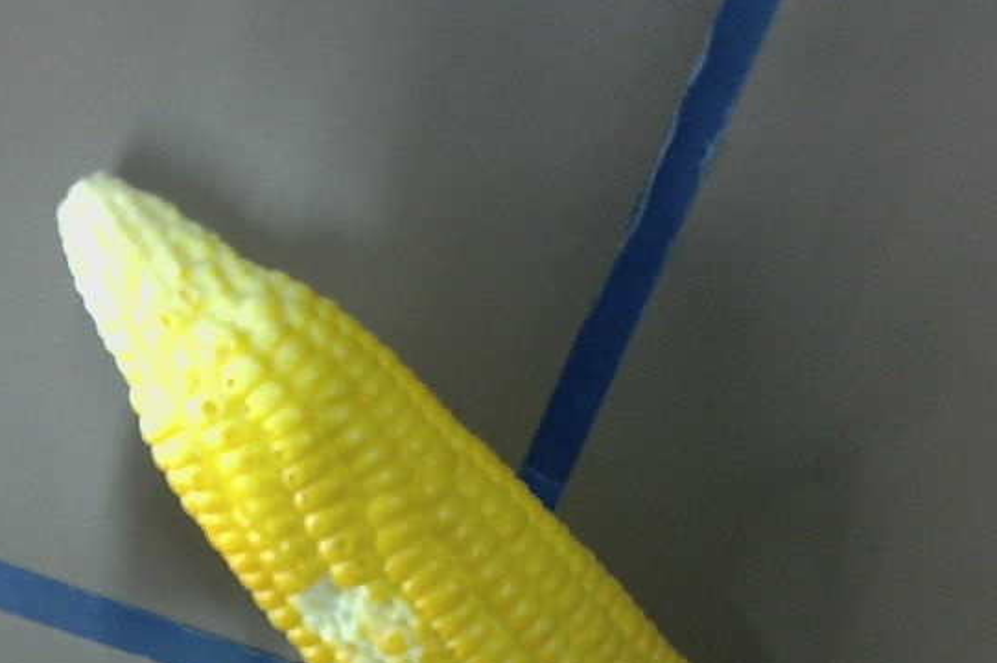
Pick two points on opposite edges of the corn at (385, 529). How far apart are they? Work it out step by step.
Physical size ≈ 4.4 cm
Opposite edges: (276, 626), (482, 444)
Size in the image = sqrt((482 - 276)^2 + (626 - 444)^2) = 275 px
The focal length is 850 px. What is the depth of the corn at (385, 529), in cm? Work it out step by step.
Distance from the camera = focal length * physical size / size in the image = 850 * 4.4 / 275 = 13.6 cm
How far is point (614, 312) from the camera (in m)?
0.169
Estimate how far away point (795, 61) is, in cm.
16.2
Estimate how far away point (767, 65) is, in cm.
16.2
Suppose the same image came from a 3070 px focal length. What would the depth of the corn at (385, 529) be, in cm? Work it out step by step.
Distance from the camera = focal length * physical size / size in the image = 3070 * 4.4 / 275 = 49.1 cm
